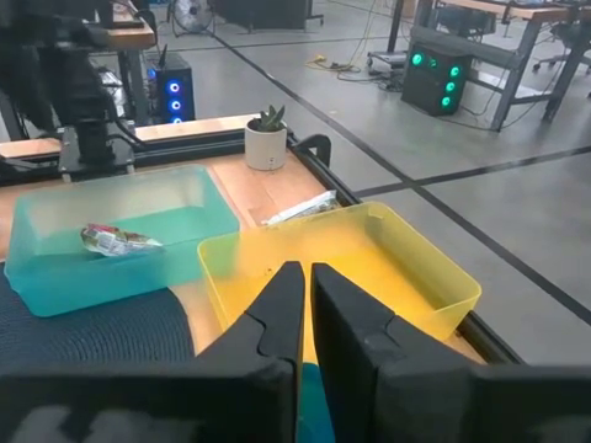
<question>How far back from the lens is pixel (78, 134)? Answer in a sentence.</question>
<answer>From the lens, pixel (78, 134) is about 25.3in away.</answer>
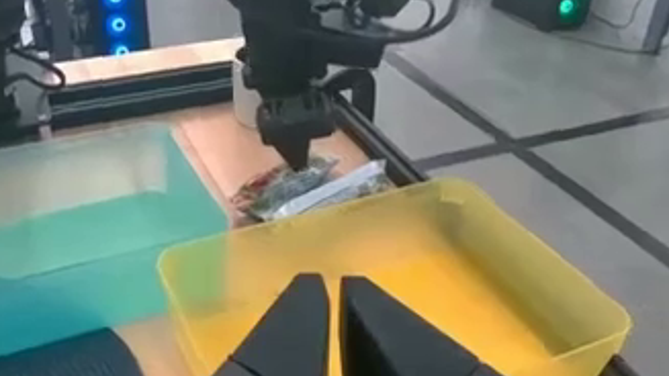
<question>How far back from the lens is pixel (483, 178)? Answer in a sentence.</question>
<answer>From the lens, pixel (483, 178) is about 90.7in away.</answer>
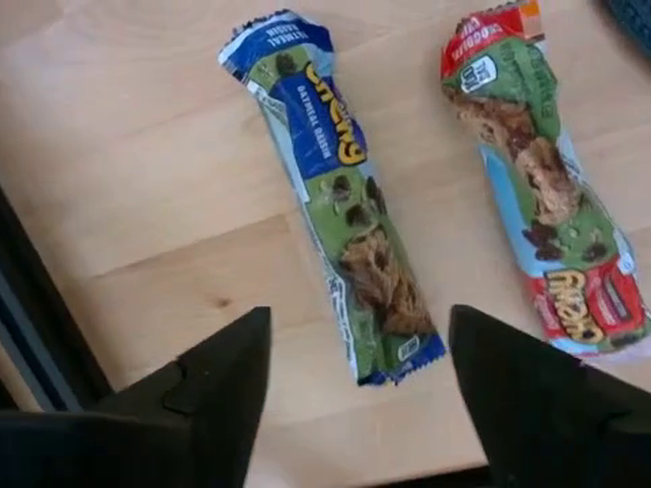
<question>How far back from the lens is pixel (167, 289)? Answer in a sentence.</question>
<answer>From the lens, pixel (167, 289) is about 7.3in away.</answer>
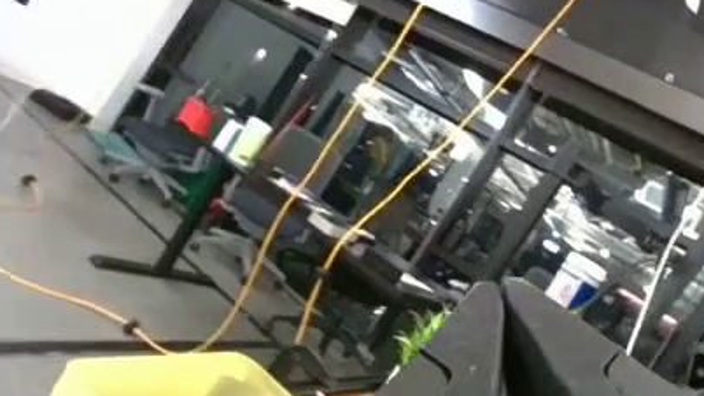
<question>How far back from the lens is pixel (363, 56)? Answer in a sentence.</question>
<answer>From the lens, pixel (363, 56) is about 168.4in away.</answer>
